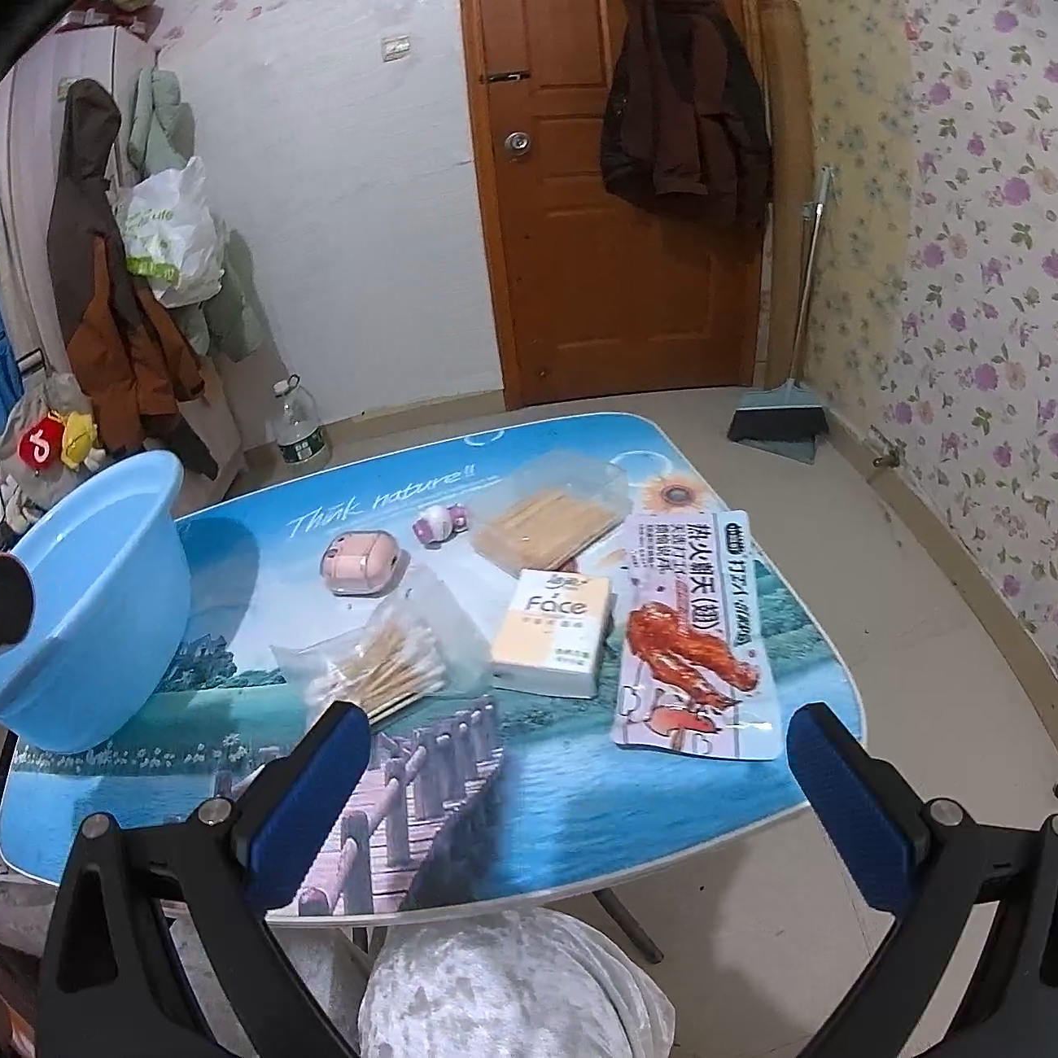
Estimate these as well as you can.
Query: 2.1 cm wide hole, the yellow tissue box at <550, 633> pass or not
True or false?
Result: False
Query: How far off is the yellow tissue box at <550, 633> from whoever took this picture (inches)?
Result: Looks like 8.8 in.
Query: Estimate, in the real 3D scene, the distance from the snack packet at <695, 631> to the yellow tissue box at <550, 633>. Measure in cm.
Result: Looks like 7.2 cm.
